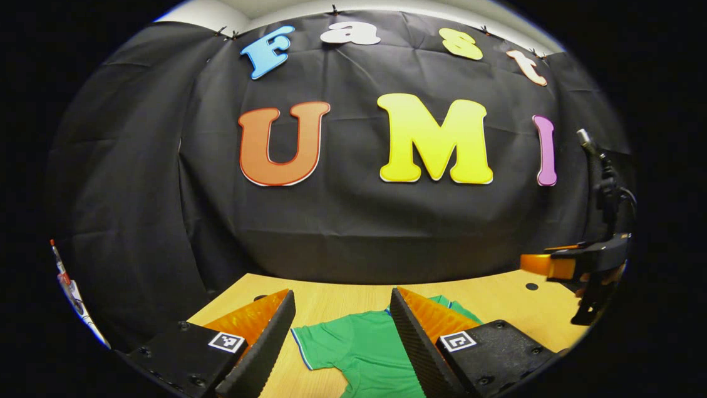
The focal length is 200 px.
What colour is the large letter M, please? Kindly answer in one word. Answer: Yellow
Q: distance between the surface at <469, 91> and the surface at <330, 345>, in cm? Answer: 84.1 cm
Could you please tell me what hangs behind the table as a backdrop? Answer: A black cloth or curtain.
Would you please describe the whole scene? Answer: A gripper with black and orange fingers reaches towards a green garment lying on a light wooden table. Behind it, colourful letters spelling "Fast UMI" are fixed to a dark cloth backdrop. Another black and orange device is visible on the right side.
